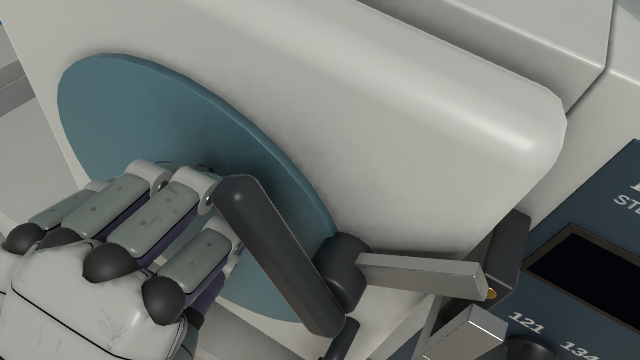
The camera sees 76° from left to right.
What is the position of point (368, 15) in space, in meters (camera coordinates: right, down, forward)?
(0.019, -0.064, 0.160)

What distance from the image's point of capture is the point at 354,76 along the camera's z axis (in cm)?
15.0

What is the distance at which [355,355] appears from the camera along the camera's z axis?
31.8 cm

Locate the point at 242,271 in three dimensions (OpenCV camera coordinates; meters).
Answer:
(-0.057, 0.067, 0.301)

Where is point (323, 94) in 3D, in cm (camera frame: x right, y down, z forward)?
(0.1, -3.3, 16.1)

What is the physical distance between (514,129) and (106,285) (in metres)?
0.144

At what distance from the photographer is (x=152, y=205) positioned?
0.517 ft

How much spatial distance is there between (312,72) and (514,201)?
9.1 centimetres

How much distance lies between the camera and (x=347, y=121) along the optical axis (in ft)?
0.538

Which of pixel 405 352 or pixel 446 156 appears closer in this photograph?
pixel 446 156

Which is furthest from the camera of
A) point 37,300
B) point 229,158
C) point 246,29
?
point 229,158

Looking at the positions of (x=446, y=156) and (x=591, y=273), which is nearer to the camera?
(x=446, y=156)

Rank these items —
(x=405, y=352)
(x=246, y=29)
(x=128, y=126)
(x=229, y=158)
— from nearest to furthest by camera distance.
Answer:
1. (x=246, y=29)
2. (x=229, y=158)
3. (x=128, y=126)
4. (x=405, y=352)

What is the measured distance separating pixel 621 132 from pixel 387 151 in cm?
9.0

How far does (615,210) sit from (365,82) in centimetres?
12.8

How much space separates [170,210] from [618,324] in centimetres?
23.9

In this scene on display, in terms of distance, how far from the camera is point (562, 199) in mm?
192

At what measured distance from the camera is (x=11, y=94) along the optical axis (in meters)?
0.627

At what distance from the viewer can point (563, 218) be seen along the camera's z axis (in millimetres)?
197

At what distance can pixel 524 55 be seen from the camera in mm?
159

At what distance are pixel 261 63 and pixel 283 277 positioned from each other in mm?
89

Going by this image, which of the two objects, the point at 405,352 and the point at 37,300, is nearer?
the point at 37,300

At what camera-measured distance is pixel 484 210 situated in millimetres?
160
